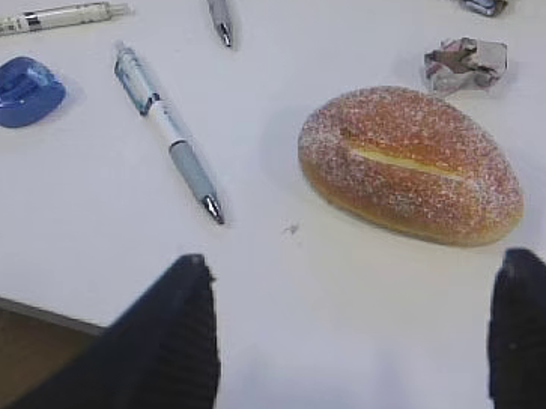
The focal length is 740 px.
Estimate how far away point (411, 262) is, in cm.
36.3
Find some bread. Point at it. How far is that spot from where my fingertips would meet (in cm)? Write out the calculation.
Where the fingertips would meet: at (346, 272), depth ≈ 12.1 cm
Bread: at (397, 157), depth ≈ 33.8 cm
Ahead = object depth − fingertip depth = 33.8 − 12.1 = 21.7 cm
Right of the fingertips ≈ 2.1 cm
Down from the fingertips ≈ -0.7 cm
Distance = √(ahead² + right² + down²) = √(21.7² + 2.1² + (-0.7)²) = 21.8 cm
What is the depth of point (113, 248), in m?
0.373
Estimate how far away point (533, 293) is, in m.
0.100
